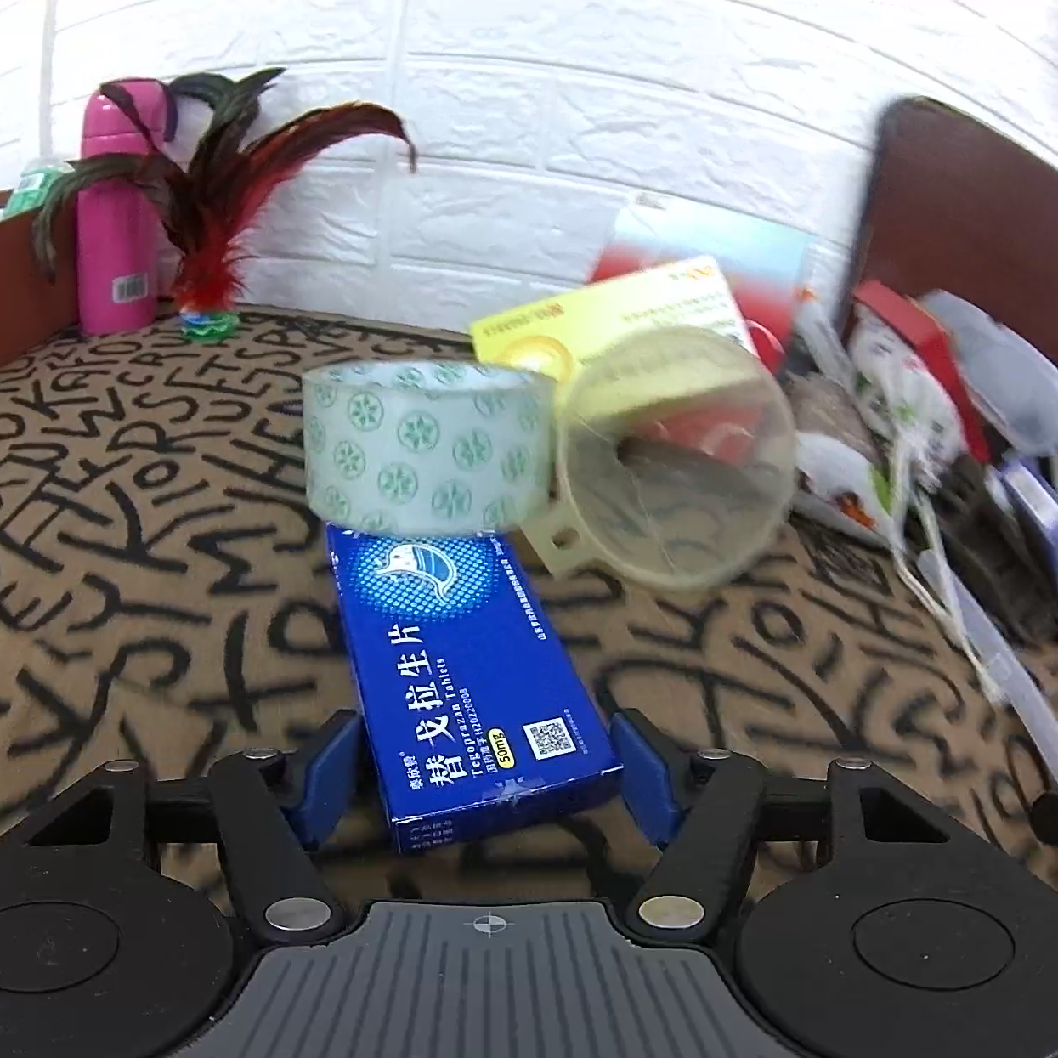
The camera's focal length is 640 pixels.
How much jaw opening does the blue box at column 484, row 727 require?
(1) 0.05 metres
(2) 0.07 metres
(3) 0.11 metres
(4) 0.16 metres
1
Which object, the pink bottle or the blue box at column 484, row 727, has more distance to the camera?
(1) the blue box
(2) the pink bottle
2
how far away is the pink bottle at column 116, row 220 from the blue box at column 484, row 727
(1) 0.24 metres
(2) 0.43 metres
2
